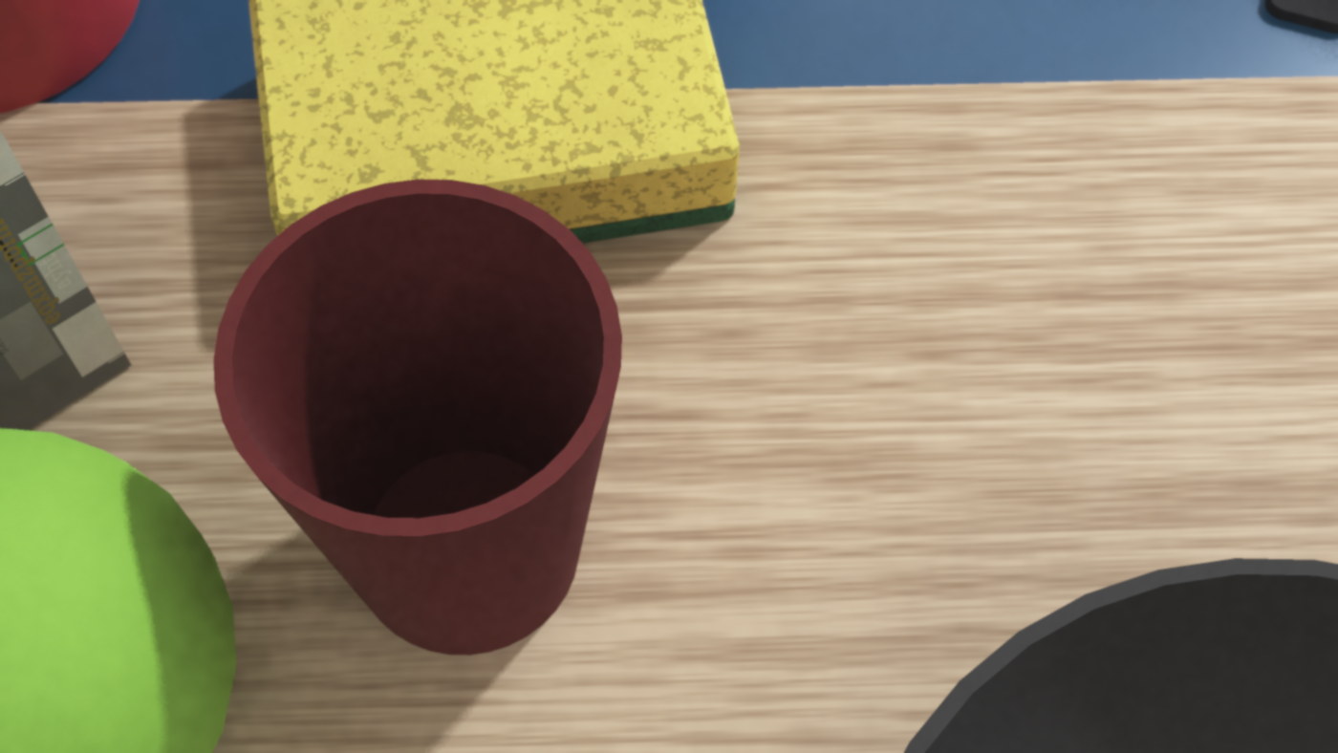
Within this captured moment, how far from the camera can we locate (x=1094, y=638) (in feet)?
0.998

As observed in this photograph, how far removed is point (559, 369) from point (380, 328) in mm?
34

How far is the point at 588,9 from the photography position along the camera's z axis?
38.9 cm

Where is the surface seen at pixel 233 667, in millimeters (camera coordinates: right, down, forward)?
(-78, 52, 310)

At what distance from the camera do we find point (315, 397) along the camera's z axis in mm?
318

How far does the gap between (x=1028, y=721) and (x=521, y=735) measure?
0.099m

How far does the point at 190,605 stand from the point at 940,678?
14.7 cm

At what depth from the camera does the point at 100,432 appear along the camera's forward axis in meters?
0.369

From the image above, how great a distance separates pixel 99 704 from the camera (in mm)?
276

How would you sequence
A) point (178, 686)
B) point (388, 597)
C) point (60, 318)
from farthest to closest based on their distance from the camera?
point (60, 318), point (388, 597), point (178, 686)

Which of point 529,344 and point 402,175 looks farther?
point 402,175

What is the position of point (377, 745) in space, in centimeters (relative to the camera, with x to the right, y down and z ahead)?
(-5.7, 7.2, 33.8)

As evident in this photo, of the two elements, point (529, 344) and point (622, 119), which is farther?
point (622, 119)

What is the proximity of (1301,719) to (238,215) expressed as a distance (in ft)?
0.820

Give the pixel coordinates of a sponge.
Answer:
[500,106]

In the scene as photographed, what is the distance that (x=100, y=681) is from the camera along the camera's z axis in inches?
10.89

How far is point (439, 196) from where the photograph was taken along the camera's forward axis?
296mm

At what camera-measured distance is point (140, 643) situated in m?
0.282
